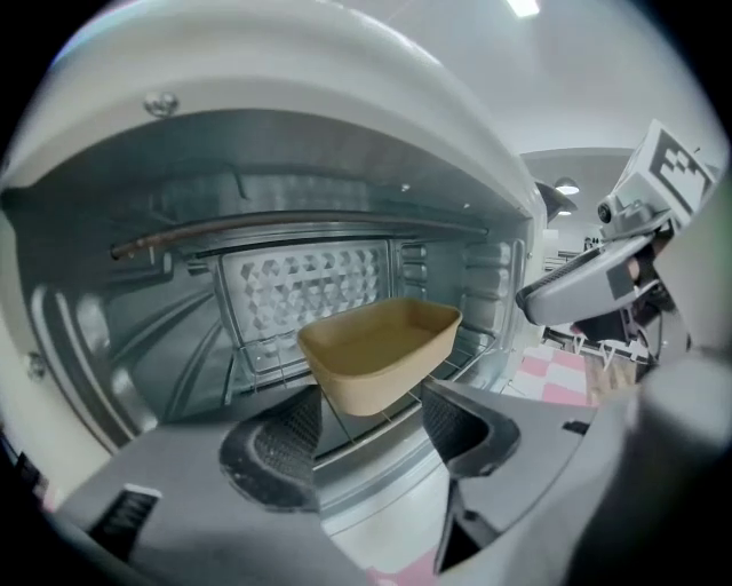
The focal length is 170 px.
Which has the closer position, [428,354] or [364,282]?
[428,354]

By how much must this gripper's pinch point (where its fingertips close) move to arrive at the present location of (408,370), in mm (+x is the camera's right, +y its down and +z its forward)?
(26, 9, 22)

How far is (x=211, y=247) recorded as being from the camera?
0.172 metres

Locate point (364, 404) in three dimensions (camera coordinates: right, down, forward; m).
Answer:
(-0.002, 0.080, 0.113)

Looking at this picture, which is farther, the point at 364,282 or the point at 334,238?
the point at 364,282

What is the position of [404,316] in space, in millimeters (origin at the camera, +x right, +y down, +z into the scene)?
(52, 32, 243)

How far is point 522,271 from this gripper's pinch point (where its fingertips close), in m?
0.193

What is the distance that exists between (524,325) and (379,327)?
0.620ft

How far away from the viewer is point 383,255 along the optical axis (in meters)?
0.334

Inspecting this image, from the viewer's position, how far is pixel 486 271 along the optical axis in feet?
0.645

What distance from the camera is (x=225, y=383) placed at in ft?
0.474

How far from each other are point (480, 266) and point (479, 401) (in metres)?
0.192

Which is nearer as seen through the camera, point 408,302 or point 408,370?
point 408,370

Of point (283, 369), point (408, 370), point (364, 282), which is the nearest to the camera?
point (408, 370)

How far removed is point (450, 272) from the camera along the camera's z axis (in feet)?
0.805

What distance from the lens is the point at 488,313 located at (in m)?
0.204

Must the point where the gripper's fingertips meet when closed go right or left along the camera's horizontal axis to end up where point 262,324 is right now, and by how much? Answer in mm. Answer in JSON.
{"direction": "left", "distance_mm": 166}

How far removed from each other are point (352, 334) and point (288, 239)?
0.163m

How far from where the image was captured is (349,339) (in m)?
0.206

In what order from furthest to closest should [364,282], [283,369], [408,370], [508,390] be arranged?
[364,282], [283,369], [508,390], [408,370]

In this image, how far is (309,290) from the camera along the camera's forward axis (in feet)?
0.874

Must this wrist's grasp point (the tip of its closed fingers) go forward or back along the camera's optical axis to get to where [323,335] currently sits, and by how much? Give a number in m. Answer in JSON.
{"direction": "forward", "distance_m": 0.076}

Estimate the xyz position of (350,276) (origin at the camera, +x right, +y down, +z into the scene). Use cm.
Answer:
(-3.0, -3.1, 30.2)

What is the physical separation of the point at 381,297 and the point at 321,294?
4.92 inches

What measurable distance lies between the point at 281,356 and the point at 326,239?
205 mm

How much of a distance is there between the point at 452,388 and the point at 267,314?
0.827ft

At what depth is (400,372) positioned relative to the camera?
123 millimetres
